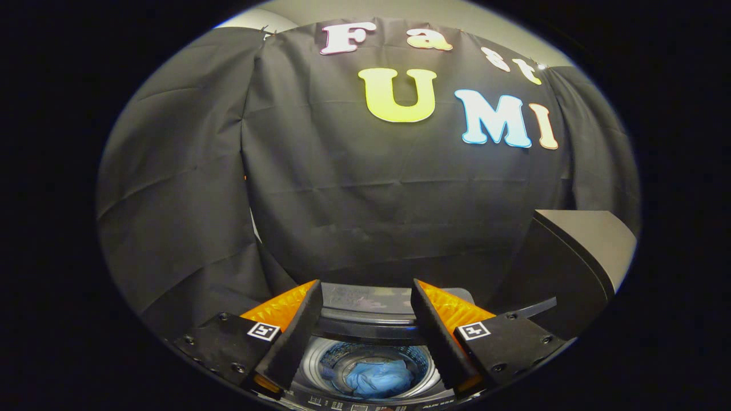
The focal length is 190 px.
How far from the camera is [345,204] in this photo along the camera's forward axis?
2.362 ft

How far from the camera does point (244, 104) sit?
465 mm

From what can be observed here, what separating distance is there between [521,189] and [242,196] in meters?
1.157

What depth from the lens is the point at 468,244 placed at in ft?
2.497

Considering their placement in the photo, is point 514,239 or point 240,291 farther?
point 514,239

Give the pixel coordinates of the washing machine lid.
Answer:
[367, 299]

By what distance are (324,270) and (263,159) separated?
1.881 feet

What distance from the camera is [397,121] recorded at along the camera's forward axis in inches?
25.27

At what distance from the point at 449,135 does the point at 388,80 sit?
36.2 centimetres

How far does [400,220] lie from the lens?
0.749 meters

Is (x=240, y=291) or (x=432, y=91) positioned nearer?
(x=240, y=291)

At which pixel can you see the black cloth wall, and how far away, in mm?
(354, 200), 721 mm

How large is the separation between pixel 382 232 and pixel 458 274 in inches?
18.35

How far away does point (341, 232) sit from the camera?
0.744 metres

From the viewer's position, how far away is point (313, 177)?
66.0 cm

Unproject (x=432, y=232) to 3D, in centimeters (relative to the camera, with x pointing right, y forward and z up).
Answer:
(26.3, 75.7, -9.1)

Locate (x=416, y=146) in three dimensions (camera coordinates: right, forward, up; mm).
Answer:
(181, 666, 297)

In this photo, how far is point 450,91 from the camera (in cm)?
57.1

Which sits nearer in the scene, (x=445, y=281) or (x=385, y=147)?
(x=385, y=147)
